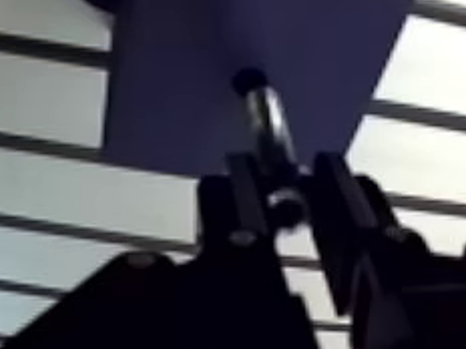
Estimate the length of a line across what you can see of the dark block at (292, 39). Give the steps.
Actual span ≈ 7.6 cm
Edges: (121, 5), (386, 58)
Span in the image = √((386 − 121)² + (58 − 5)²) = 270 px
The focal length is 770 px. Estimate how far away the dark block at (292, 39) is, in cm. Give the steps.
Depth = focal length × actual span / span in the image = 770 × 7.6 / 270 = 21.7 cm
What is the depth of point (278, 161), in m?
0.181
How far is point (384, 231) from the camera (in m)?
0.138
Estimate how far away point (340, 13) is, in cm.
20.2
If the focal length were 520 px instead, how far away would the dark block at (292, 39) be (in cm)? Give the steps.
Depth = focal length × actual span / span in the image = 520 × 7.6 / 270 = 14.6 cm
